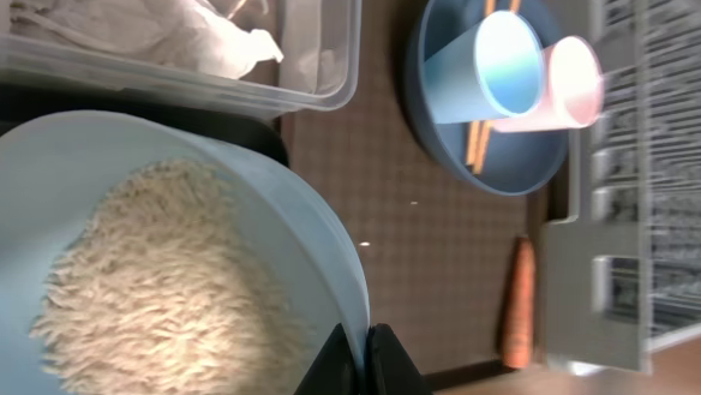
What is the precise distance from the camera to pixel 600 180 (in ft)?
1.301

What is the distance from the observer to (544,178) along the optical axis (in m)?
0.362

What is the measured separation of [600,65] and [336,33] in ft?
1.105

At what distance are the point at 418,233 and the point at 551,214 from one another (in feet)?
0.652

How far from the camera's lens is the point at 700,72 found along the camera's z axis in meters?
0.524

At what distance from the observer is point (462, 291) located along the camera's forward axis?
36.7 cm

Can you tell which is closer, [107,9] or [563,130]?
[107,9]

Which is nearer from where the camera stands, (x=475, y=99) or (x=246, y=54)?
(x=246, y=54)

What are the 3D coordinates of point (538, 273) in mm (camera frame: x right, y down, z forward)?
(199, 80, 407)

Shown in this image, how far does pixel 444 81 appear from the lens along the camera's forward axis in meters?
0.296

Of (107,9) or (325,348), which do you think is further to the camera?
(107,9)

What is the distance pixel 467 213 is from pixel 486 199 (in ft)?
0.102

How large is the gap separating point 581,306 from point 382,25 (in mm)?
345

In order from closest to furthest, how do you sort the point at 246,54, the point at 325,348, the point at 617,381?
the point at 325,348 < the point at 246,54 < the point at 617,381

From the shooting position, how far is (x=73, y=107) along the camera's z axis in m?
0.210

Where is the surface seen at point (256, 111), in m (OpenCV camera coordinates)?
(-0.053, -0.048, 0.221)

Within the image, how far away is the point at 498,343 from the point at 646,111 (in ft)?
0.886

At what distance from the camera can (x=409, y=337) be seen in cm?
33.2

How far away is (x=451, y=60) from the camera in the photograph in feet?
0.943

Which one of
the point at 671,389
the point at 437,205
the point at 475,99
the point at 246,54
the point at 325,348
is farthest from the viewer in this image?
the point at 671,389

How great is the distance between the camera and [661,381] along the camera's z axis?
1.891ft

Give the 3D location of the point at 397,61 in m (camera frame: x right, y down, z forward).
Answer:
(0.041, -0.118, 0.339)

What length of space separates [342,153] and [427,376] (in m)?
0.210
